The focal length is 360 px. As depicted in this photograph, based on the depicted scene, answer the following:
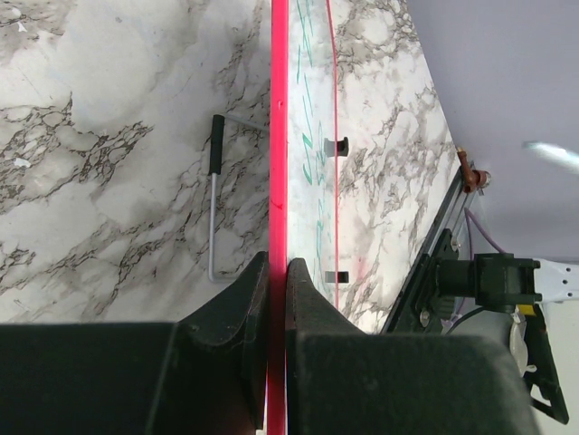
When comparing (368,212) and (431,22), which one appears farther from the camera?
(431,22)

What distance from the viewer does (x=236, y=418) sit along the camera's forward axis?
64mm

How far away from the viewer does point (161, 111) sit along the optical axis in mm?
285

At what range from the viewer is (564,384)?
1210 mm

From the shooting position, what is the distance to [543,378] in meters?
1.023

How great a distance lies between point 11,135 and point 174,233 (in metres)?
0.122

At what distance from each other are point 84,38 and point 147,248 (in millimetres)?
156

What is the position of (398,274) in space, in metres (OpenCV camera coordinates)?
(0.163, 0.080, 0.540)

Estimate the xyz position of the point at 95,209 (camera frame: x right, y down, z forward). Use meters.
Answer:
(-0.138, -0.008, 0.247)

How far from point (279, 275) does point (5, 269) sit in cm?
18.9

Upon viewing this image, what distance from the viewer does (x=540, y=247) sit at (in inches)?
32.56

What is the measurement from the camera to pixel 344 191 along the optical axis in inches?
17.87

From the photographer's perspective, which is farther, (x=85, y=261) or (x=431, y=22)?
(x=431, y=22)

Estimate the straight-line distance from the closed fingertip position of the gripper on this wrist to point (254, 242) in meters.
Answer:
0.198

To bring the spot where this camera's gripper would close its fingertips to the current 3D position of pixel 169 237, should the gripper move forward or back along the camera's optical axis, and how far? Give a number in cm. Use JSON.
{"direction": "forward", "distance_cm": 13.5}

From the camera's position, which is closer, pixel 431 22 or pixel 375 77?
pixel 375 77

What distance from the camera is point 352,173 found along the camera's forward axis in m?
0.469

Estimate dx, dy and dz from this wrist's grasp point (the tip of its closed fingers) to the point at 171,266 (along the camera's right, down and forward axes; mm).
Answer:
(-90, 17, 135)

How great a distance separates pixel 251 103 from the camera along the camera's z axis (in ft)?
1.160

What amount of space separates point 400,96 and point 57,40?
1.599ft

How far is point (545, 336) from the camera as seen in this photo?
1.030m

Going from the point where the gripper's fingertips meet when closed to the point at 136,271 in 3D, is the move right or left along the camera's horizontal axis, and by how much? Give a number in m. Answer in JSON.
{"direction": "left", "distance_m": 0.110}

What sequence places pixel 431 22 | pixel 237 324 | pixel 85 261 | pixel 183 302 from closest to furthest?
pixel 237 324 < pixel 85 261 < pixel 183 302 < pixel 431 22

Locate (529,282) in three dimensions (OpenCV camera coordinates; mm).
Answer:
(336, 85, 495)

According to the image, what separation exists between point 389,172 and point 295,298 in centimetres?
47.4

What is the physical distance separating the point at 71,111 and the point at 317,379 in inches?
10.75

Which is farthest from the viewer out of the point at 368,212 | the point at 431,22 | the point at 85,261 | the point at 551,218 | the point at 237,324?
the point at 551,218
